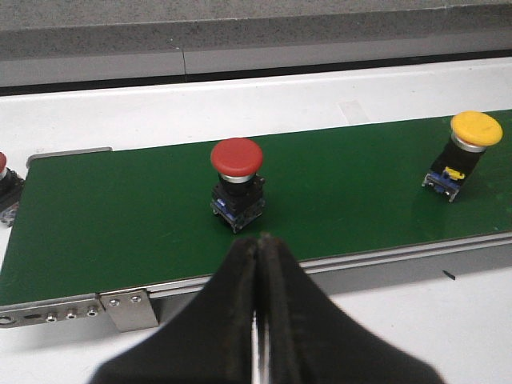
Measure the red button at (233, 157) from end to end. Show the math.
Real span: about 3.8 cm
Opposite edges: (210, 157), (262, 157)
Span in pixels = 262 - 210 = 52 px
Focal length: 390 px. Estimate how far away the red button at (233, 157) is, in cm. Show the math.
Distance = focal length * real span / span in pixels = 390 * 3.8 / 52 = 28.5 cm
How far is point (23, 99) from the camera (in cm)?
53.7
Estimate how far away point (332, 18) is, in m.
0.528
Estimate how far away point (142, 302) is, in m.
0.304
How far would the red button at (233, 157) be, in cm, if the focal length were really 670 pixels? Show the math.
Distance = focal length * real span / span in pixels = 670 * 3.8 / 52 = 49.0 cm
